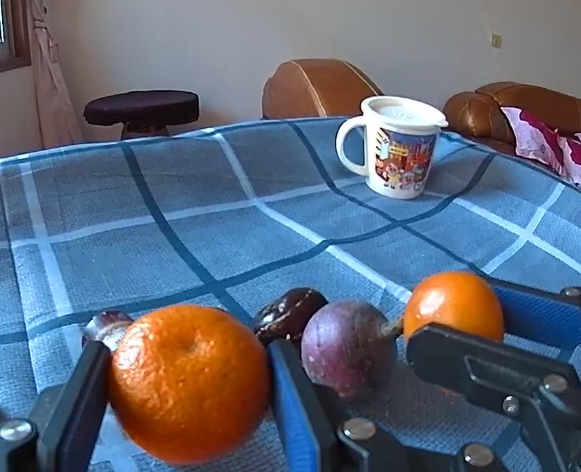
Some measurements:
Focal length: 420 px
Question: Along the viewing direction, how far away is the point at (385, 91)?
Answer: Approximately 2.49 m.

Question: Which object lies further away from the lens, the point at (114, 34) or the point at (45, 282)?
Answer: The point at (114, 34).

Question: Determine the distance from the point at (385, 91) to the point at (446, 243).
Answer: Approximately 2.36 m.

Question: Of the point at (466, 24) and the point at (446, 243), which sits deeper in the scene?
Answer: The point at (466, 24).

Question: Camera distance of the point at (272, 28)?
Answer: Approximately 2.24 m.

Question: distance from camera to the point at (323, 37)?
Answer: Approximately 2.30 m.

